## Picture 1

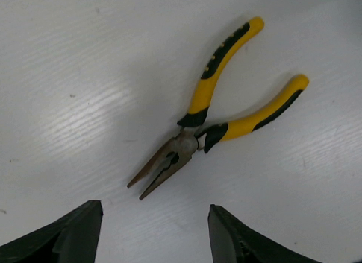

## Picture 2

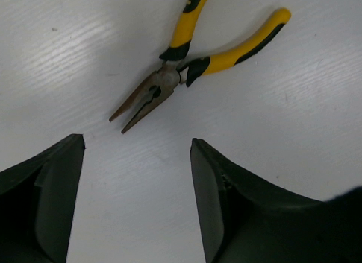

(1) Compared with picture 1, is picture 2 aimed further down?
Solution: Yes
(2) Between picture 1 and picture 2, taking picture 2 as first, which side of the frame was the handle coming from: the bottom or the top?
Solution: The top
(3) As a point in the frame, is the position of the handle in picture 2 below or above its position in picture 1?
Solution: Above
